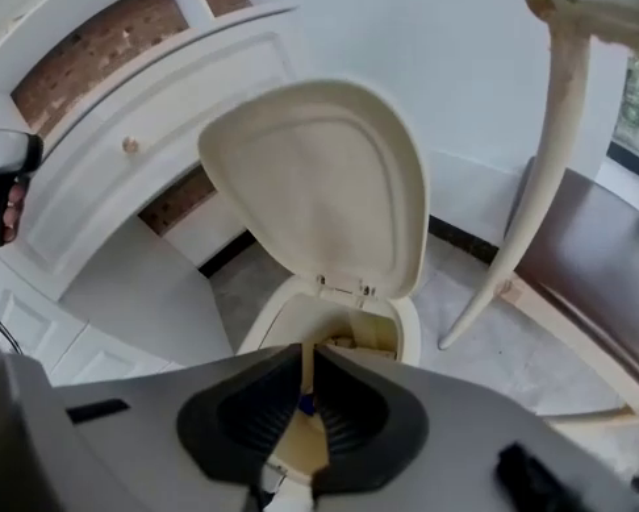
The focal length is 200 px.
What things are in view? Open bin, chair, white cabinetry, gripper jaws, tiled floor
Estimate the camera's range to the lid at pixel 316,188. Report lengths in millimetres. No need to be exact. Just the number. 141
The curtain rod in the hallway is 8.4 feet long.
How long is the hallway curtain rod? The hallway curtain rod is 8.4 feet long.
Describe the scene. A cream bin with its lid raised stands on a grey tiled floor, seen past a gripper with black jaws. White cabinetry with a round knob is on the left. On the right is a wooden chair with a dark brown seat.
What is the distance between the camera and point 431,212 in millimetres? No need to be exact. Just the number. 664
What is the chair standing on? The grey tiled floor
